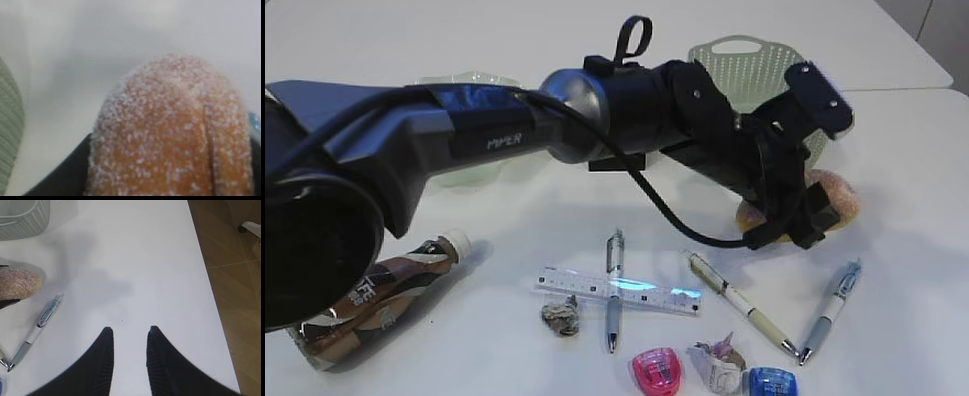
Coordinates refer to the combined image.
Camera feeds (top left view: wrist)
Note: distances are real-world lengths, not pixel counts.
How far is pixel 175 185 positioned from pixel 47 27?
192 mm

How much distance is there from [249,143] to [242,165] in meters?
0.015

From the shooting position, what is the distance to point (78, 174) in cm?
9.3

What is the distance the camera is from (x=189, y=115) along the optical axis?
0.293 ft

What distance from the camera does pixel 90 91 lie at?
218 millimetres

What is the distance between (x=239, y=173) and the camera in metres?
0.089

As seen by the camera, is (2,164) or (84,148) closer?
(84,148)

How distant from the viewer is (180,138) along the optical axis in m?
0.086

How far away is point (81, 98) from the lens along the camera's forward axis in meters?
0.218

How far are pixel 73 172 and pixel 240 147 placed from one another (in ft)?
0.151

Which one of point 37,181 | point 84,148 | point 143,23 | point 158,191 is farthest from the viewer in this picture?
point 143,23

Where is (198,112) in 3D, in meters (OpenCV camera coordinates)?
(0.019, 0.004, 0.091)

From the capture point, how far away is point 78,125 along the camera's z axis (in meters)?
0.211

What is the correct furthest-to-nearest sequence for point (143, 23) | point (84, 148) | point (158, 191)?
point (143, 23) → point (84, 148) → point (158, 191)

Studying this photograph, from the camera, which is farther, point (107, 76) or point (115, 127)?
point (107, 76)

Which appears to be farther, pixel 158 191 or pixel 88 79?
pixel 88 79

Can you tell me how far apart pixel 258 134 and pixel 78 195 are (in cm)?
12.2

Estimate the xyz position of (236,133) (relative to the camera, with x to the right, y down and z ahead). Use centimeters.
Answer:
(3.0, 1.0, 9.4)

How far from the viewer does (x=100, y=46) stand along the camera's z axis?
0.230 metres

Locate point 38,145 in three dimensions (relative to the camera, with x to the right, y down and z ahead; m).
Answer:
(-0.055, 0.028, 0.212)

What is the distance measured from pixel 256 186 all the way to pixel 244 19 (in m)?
0.150

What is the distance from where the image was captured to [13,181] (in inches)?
8.16

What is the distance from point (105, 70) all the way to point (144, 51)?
2.9cm
